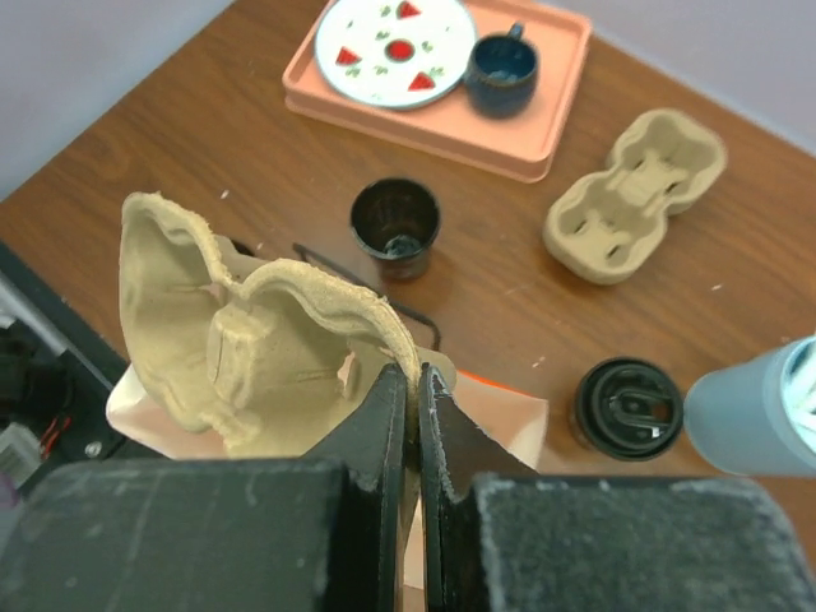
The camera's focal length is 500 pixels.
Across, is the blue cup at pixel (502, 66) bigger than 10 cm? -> No.
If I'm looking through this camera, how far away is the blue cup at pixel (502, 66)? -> 59.7 cm.
